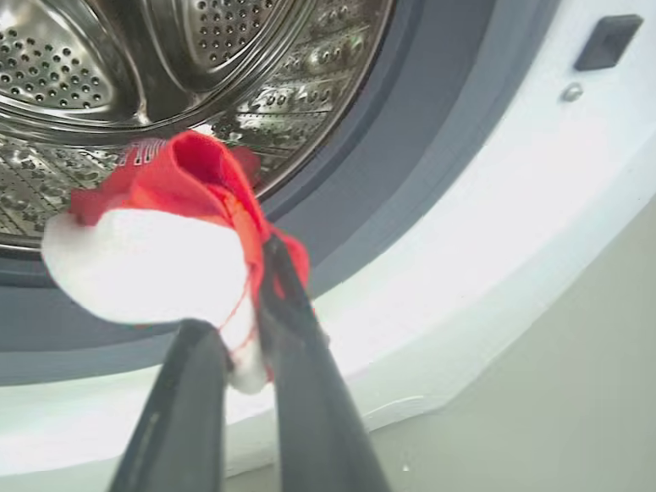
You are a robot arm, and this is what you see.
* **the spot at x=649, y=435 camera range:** 601 mm
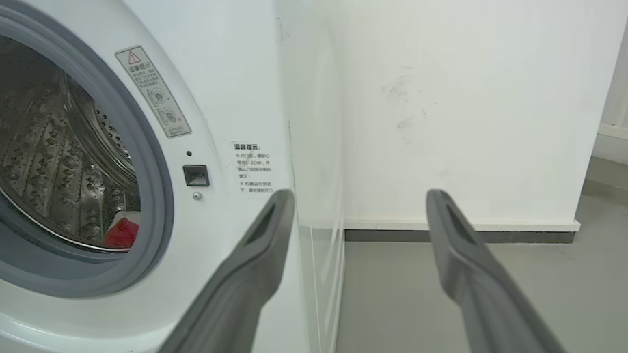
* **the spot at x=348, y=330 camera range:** 739 mm
